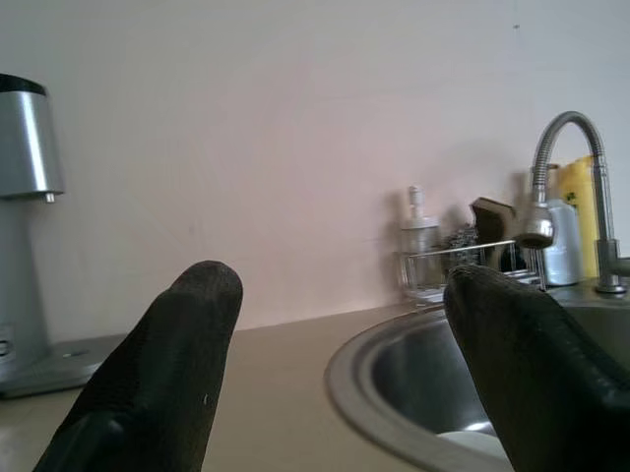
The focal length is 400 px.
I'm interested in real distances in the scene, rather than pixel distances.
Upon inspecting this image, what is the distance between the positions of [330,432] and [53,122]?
58.9 cm

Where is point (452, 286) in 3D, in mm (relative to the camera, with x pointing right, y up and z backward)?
(34, -12, -98)

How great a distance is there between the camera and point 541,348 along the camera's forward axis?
6.4 centimetres

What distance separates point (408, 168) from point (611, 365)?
59.7 centimetres

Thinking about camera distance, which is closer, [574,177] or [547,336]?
[547,336]

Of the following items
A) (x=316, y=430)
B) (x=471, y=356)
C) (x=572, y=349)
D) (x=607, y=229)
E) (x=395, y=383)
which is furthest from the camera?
(x=607, y=229)

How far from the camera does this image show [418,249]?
1.960 feet

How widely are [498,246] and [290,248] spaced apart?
0.306m

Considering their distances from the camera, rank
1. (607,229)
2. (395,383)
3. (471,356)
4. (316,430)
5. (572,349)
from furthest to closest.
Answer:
(607,229) → (395,383) → (316,430) → (471,356) → (572,349)

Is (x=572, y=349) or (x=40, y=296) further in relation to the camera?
(x=40, y=296)

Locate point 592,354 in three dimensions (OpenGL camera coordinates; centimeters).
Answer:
(4.2, -1.8, -6.0)

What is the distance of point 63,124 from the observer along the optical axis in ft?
1.957

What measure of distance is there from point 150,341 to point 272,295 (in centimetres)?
56.9

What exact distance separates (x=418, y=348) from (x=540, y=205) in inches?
8.91

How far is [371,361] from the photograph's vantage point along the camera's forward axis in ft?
1.442

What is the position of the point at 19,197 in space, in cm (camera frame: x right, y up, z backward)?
(-38.5, 5.1, -51.9)

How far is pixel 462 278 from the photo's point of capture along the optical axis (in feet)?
0.307

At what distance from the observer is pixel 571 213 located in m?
0.582

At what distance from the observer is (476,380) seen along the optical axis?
0.088 meters

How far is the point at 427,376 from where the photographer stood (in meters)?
0.502

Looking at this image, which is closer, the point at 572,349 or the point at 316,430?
the point at 572,349

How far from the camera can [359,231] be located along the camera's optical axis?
63.1 centimetres
